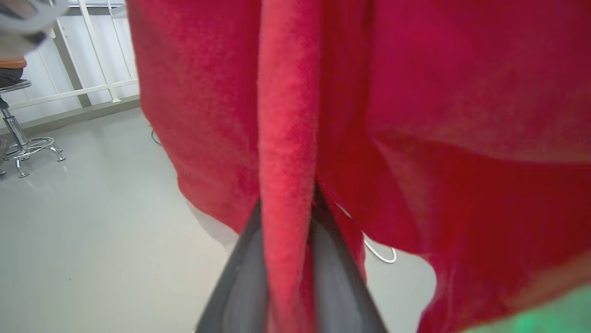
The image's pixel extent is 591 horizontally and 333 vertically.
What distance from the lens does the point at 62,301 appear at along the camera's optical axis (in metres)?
0.593

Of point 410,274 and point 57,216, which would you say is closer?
point 410,274

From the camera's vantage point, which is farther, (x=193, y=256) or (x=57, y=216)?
(x=57, y=216)

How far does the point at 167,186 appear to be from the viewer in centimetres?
107.1

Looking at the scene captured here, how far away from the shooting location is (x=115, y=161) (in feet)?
4.339

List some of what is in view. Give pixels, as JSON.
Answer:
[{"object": "garment", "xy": [461, 93]}]

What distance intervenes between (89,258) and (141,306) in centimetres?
31.8

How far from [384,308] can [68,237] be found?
1117 millimetres

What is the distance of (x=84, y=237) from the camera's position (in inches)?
31.91

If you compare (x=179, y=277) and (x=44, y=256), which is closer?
(x=179, y=277)

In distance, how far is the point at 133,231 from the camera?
82.6 cm

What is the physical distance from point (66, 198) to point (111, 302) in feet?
2.542

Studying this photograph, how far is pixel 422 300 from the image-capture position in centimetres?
56.8

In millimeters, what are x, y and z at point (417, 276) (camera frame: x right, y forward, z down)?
(349, 620, 310)

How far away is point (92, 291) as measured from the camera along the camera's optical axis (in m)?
0.622

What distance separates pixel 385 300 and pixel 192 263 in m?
0.562

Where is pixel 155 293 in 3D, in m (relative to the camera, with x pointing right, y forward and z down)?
(-0.380, 0.612, 0.354)

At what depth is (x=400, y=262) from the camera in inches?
26.00
